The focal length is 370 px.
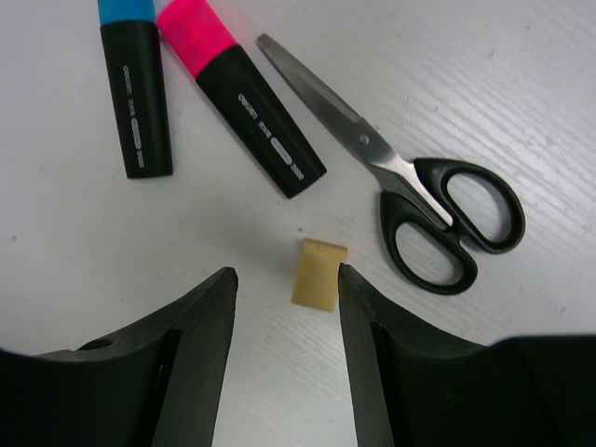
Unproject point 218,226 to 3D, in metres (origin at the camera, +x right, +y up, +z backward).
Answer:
(-0.042, 0.000, -0.192)

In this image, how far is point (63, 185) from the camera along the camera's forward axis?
19.7 centimetres

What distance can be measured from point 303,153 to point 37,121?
144mm

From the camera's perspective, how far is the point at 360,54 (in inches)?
6.87

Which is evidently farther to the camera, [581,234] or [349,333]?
[581,234]

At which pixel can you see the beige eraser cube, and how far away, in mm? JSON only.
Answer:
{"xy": [320, 275], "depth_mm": 179}

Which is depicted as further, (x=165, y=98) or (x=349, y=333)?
(x=165, y=98)

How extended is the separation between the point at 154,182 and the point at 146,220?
0.020 meters

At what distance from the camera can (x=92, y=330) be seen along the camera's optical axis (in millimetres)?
206

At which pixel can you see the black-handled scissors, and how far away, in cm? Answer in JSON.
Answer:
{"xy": [399, 177], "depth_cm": 17.6}

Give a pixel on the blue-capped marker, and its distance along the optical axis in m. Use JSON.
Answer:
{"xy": [139, 102], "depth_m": 0.174}

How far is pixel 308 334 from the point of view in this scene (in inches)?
7.69

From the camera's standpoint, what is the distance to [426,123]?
0.577ft

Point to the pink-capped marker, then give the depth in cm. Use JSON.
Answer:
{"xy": [245, 102], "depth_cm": 16.8}

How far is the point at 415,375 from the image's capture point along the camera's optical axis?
49mm

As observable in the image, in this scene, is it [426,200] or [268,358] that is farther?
[268,358]

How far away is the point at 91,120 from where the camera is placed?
0.190 metres

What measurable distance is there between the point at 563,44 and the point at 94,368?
0.215 meters

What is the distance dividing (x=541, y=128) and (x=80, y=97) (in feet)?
0.753

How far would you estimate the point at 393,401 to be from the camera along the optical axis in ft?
0.202

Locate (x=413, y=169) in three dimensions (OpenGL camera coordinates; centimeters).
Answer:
(5.4, 2.7, -17.5)
